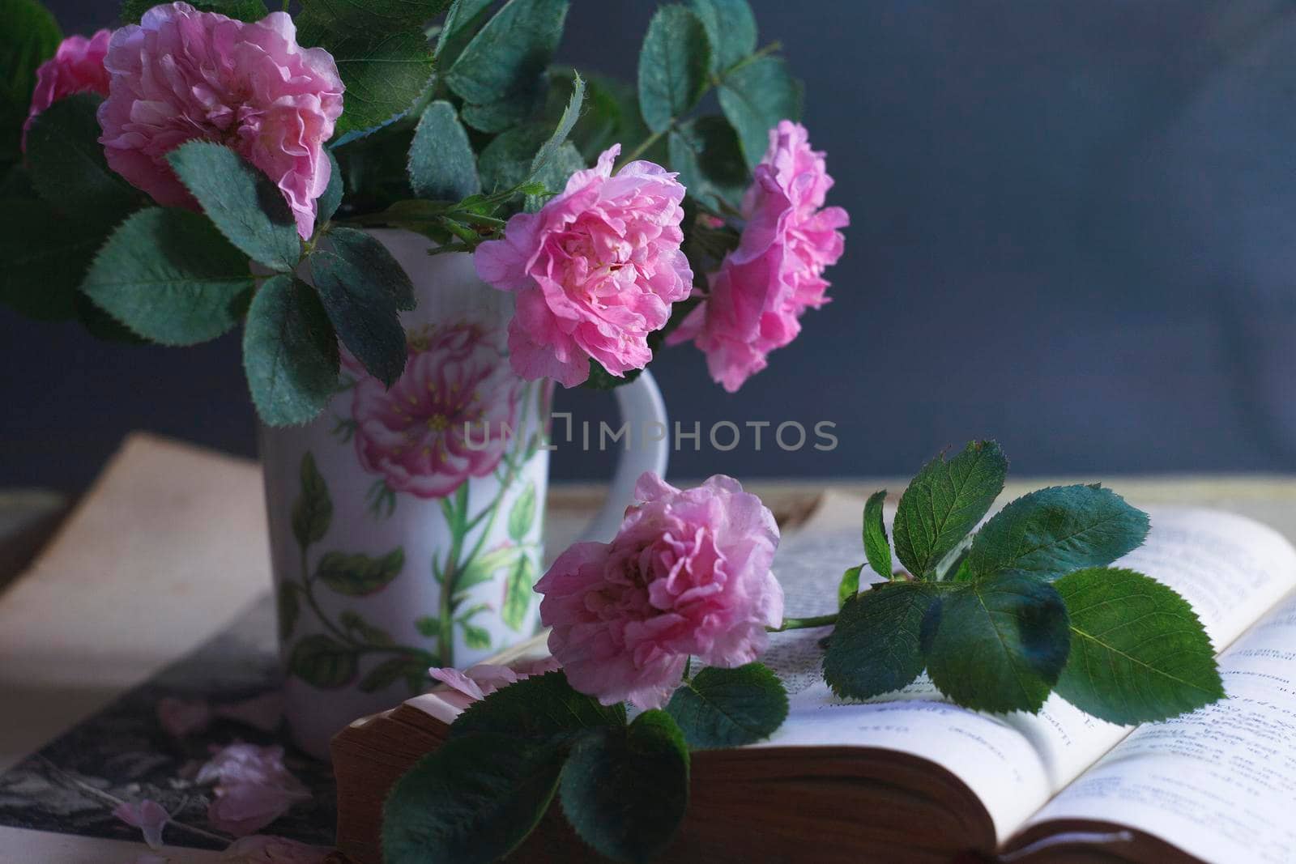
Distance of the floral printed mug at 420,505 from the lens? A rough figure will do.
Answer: 439mm.
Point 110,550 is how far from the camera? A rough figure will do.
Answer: 606mm.
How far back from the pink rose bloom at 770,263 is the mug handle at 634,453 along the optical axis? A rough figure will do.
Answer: 70mm.
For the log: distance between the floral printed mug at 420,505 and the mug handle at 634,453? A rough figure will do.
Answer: 70mm.
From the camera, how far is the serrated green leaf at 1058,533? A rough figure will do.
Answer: 378mm.
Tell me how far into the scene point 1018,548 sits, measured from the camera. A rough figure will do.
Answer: 377mm.
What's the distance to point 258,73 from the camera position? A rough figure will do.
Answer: 363mm.
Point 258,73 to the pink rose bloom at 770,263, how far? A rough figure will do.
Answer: 125mm.
